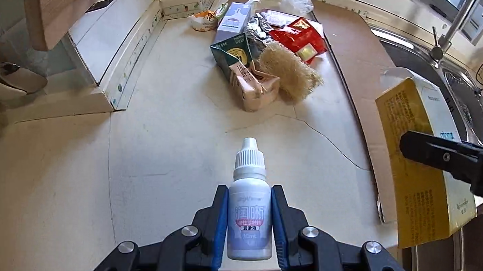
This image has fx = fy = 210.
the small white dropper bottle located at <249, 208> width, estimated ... 2 centimetres
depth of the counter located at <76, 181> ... 20 centimetres
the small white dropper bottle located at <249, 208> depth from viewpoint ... 10 centimetres
